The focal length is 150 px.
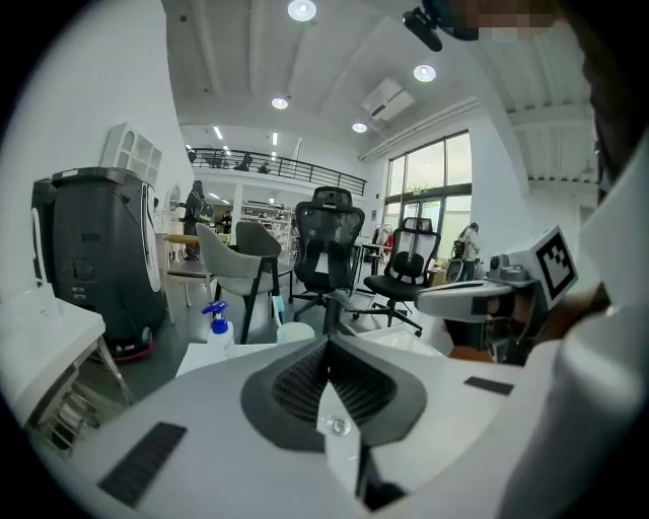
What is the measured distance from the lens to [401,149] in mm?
4388

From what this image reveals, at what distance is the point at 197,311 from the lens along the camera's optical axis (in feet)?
3.59

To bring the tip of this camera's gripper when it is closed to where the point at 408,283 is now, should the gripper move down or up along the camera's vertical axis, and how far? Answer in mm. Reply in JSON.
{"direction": "down", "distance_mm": 190}

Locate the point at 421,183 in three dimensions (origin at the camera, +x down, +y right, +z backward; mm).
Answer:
(-2400, 3000, -4044)

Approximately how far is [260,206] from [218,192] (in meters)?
1.77

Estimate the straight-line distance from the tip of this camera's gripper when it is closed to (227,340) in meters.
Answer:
0.24

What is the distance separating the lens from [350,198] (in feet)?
3.57

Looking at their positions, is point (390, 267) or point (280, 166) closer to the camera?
point (390, 267)

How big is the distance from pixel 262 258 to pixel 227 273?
0.19 metres

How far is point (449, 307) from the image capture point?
5.19 inches

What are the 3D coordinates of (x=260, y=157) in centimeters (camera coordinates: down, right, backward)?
(-388.1, -247.2, -486.7)

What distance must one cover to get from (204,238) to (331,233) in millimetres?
841

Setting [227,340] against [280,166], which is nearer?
[227,340]

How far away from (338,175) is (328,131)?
1.81m

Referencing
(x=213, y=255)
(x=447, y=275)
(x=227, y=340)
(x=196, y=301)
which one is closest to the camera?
(x=227, y=340)

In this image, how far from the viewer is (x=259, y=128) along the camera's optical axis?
4.21 meters

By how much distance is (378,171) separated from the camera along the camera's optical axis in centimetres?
511.9

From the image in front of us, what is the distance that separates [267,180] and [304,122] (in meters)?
2.64

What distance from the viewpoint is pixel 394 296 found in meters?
1.20

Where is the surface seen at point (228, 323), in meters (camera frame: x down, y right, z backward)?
(0.123, -0.187, -0.253)

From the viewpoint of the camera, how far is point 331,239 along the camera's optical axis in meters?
1.19

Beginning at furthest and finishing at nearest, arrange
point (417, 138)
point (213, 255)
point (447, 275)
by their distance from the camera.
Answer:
point (417, 138)
point (447, 275)
point (213, 255)

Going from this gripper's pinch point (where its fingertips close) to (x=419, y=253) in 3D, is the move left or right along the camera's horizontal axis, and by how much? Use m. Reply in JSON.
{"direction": "right", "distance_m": 0.949}

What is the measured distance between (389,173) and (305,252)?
221.73 inches

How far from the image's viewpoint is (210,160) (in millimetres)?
4173

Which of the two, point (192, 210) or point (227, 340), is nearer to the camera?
point (227, 340)

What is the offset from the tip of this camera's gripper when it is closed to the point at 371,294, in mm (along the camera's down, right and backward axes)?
(488, 716, -2210)
